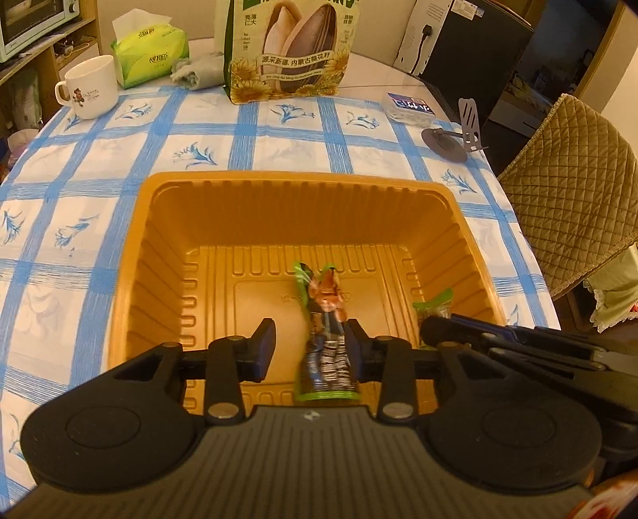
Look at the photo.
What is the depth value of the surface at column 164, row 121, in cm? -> 35.0
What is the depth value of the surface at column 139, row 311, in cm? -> 16.1
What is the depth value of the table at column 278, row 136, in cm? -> 36.6
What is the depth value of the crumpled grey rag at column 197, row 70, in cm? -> 37.7
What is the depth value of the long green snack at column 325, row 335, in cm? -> 21.1
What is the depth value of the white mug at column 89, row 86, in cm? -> 28.7
